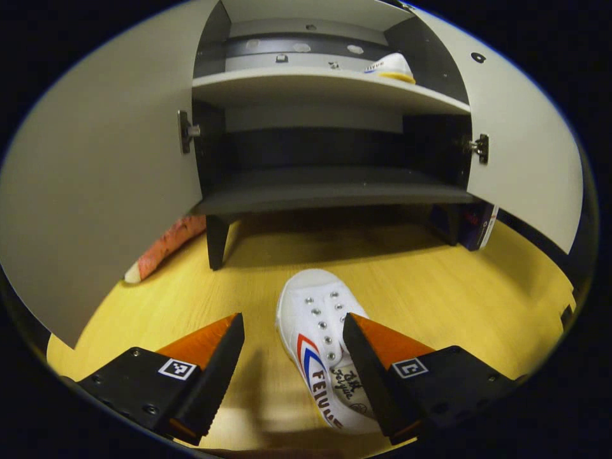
the spot at pixel (377, 364) depth - 3.1 in.
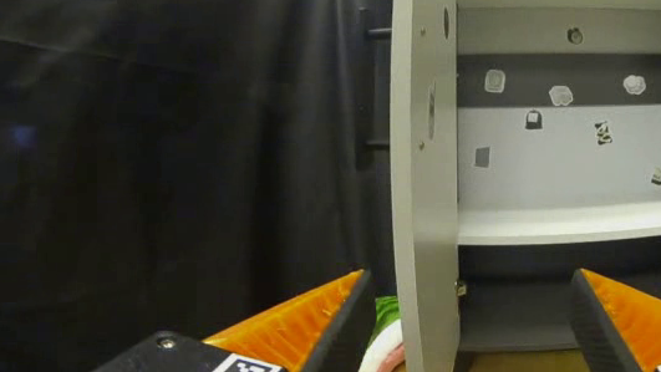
the spot at pixel (305, 147) depth - 39.5 in.
